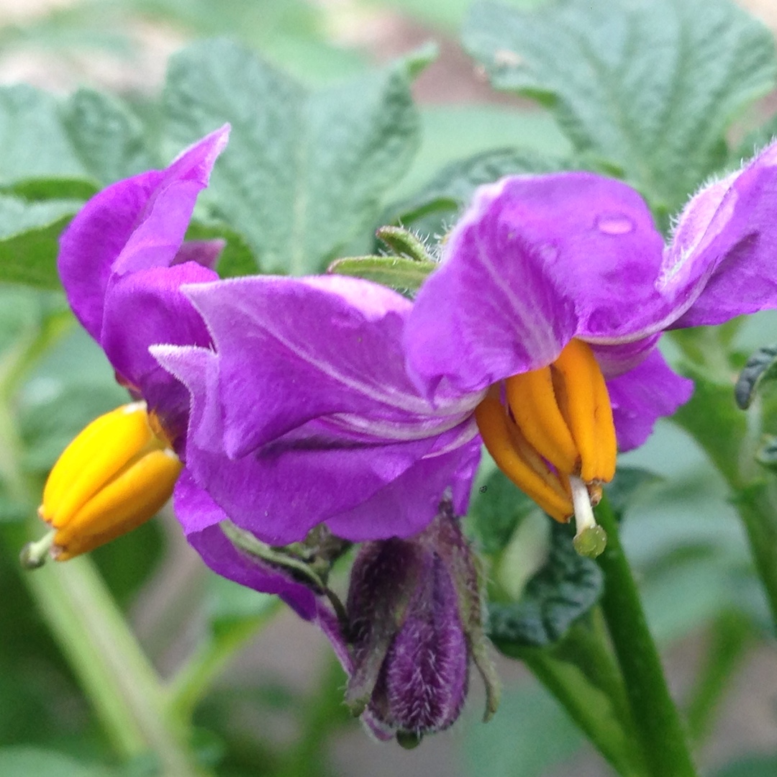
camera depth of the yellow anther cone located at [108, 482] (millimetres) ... 75
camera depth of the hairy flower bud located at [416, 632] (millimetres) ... 74
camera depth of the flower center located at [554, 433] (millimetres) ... 68
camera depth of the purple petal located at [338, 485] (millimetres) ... 70
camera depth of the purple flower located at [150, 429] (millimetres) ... 77
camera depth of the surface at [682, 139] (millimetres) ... 101
